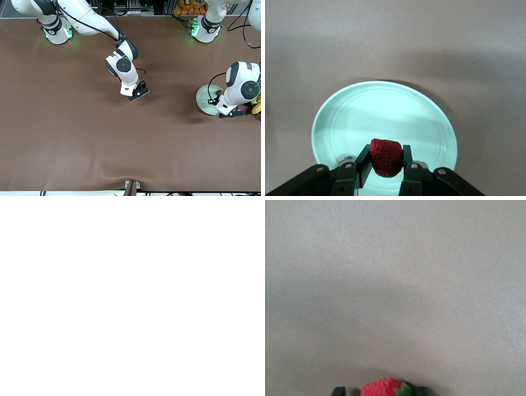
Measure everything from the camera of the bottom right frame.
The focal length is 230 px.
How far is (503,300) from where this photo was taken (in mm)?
138

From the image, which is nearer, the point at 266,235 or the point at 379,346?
the point at 379,346

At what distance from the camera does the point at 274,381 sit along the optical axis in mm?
165

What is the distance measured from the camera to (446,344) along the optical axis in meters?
0.143

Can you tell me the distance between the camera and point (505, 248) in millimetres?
139

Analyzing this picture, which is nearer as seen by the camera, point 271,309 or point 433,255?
point 433,255

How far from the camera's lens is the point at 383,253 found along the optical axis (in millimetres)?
154

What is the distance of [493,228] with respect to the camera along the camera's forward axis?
0.141 meters

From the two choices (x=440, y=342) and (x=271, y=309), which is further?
(x=271, y=309)

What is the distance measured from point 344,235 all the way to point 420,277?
61mm

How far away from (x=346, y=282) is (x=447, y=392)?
10.0 cm

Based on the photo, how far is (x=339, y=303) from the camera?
0.156 meters

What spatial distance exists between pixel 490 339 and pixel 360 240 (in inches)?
4.22

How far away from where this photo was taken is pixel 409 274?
149 millimetres

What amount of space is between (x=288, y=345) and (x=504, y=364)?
0.150 metres

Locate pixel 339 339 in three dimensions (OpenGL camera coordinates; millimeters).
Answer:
(-39, -29, -155)

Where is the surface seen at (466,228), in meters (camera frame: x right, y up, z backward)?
(0.045, 0.043, -0.144)

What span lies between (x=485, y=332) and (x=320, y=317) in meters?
0.111

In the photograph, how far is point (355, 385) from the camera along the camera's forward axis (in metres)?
0.153

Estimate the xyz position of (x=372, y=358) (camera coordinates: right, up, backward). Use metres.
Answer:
(-0.016, -0.041, -0.151)

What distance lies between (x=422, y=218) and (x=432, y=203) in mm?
11
